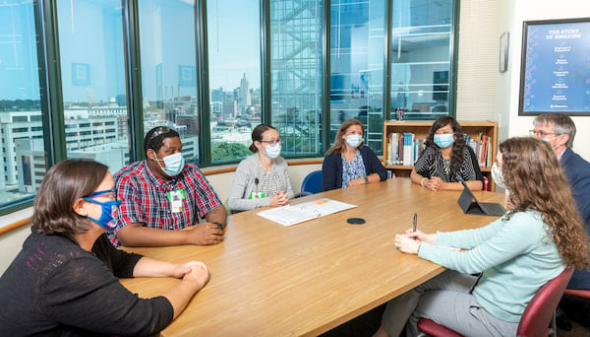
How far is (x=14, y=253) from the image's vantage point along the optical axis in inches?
94.7

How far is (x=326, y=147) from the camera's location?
5.04m

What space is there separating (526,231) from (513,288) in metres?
0.23

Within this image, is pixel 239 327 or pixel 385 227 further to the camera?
pixel 385 227

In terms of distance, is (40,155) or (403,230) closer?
(403,230)

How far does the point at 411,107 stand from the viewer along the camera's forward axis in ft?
16.5

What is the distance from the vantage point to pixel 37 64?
2.79 m

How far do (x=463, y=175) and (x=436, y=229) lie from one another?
1.27m

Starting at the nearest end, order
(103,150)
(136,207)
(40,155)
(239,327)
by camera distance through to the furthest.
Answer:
(239,327) < (136,207) < (40,155) < (103,150)

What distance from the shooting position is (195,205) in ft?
7.70

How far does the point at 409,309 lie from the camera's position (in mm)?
1805

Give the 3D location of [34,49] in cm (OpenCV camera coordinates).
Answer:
(-174, -79, 276)

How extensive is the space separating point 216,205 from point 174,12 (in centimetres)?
234

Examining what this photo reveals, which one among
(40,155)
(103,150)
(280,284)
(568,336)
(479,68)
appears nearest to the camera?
(280,284)

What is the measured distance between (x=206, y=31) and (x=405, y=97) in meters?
2.44

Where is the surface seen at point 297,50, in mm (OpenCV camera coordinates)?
(29, -1365, 4809)

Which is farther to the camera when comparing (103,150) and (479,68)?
(479,68)

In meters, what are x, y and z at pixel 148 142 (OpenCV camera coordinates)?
(-0.78, -0.14, 2.20)

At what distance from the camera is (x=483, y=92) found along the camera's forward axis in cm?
481

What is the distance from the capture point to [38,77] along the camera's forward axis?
2801 millimetres

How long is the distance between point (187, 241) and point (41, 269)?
0.82 meters

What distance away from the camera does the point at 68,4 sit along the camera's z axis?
9.75 ft

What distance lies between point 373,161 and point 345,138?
1.11ft
